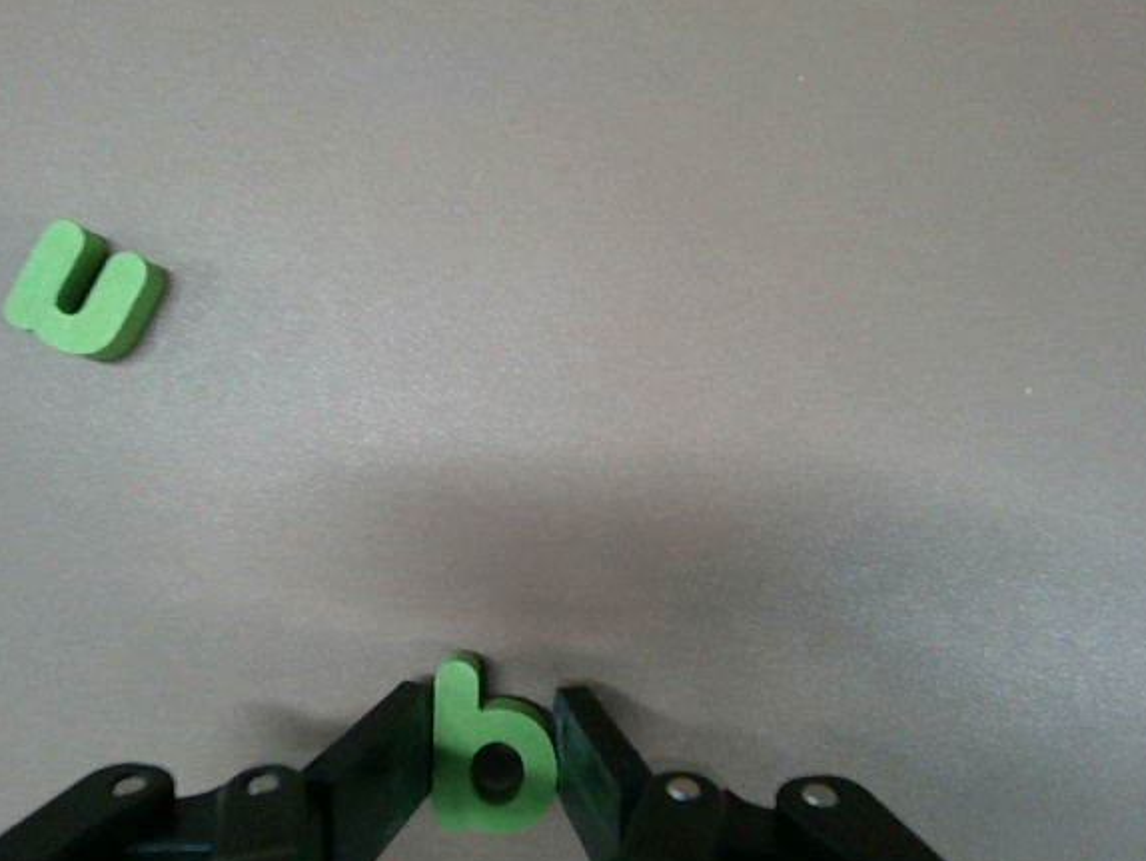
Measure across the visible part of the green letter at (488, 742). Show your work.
Actual size ~ 2.3 cm
Edges: (433, 741), (551, 744)
Size in the image = sqrt((551 - 433)**2 + (744 - 741)**2) = 118 px
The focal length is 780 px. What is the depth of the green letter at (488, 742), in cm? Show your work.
Distance = focal length * actual size / size in the image = 780 * 2.3 / 118 = 15.2 cm
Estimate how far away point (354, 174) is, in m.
0.164
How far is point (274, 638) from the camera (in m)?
0.159
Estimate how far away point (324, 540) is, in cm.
16.0
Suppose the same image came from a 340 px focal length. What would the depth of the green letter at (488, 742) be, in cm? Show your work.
Distance = focal length * actual size / size in the image = 340 * 2.3 / 118 = 6.6 cm
